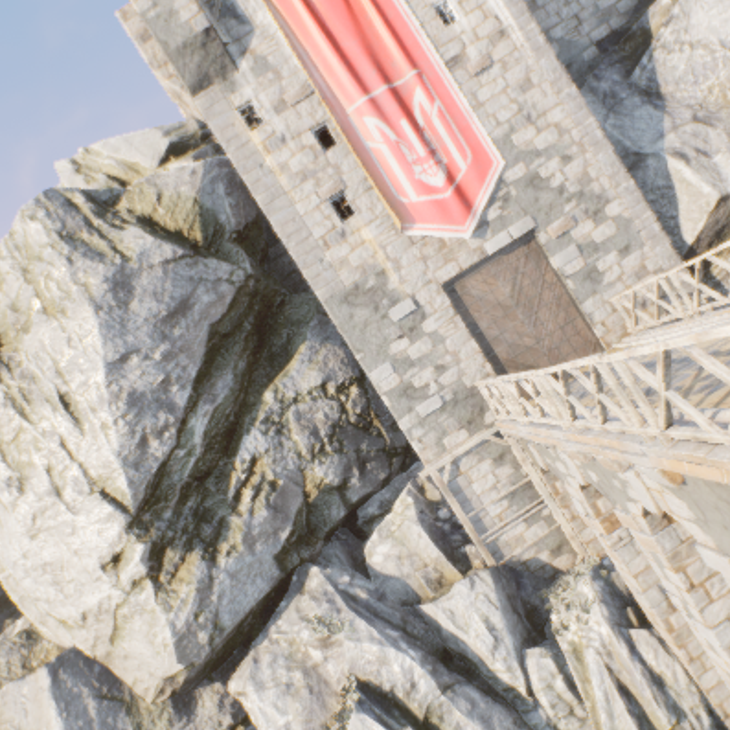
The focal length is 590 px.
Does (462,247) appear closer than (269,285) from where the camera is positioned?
Yes

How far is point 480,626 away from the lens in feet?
46.6

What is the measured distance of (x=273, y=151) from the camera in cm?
1664

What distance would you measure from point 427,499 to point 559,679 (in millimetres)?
6035

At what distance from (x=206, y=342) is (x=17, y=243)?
22.8ft

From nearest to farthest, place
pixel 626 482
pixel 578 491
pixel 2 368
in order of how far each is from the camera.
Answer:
pixel 626 482, pixel 578 491, pixel 2 368

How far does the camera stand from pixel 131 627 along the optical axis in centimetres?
1572

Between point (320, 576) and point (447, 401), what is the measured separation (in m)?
5.93

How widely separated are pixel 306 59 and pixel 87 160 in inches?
372

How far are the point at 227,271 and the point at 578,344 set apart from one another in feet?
33.8

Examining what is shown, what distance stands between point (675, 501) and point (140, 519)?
42.3 feet

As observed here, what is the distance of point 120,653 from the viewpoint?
16.2 meters

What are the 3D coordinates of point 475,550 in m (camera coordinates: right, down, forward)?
(3.10, 5.23, 15.89)

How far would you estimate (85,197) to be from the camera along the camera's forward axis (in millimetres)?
19063

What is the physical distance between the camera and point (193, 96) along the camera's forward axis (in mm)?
16775

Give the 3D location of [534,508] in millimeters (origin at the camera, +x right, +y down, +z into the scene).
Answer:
(4697, 4005, 15725)

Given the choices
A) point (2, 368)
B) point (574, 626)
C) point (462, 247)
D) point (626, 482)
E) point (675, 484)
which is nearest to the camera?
point (675, 484)

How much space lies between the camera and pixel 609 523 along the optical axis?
1215 centimetres

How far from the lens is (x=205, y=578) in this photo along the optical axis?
15237mm

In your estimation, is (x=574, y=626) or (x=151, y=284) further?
(x=151, y=284)

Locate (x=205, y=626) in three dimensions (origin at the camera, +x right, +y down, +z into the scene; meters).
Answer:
(-4.09, 6.77, 14.90)

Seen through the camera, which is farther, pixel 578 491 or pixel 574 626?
pixel 574 626

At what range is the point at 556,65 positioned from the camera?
16539 millimetres
